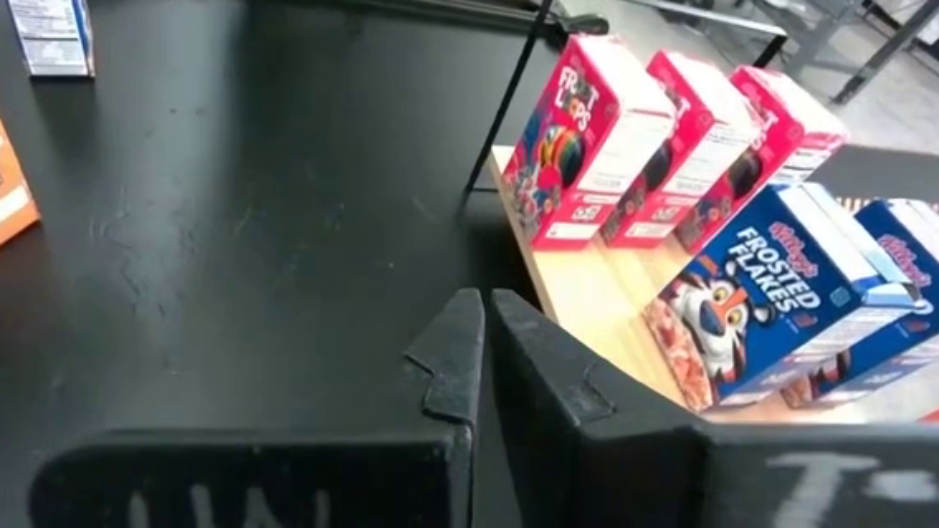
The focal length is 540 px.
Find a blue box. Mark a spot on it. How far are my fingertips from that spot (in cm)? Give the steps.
Where the fingertips would meet: at (497, 319), depth ~ 10.9 cm
Blue box: at (791, 287), depth ~ 26.0 cm
Ahead = object depth - fingertip depth = 26.0 - 10.9 = 15.1 cm
Right of the fingertips ~ 15.8 cm
Down from the fingertips ~ 1.1 cm
Total distance = sqrt(ahead**2 + right**2 + down**2) = sqrt(15.1**2 + 15.8**2 + 1.1**2) = 21.9 cm
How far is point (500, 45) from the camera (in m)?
0.65
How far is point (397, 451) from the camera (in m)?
0.04
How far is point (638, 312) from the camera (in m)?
0.36
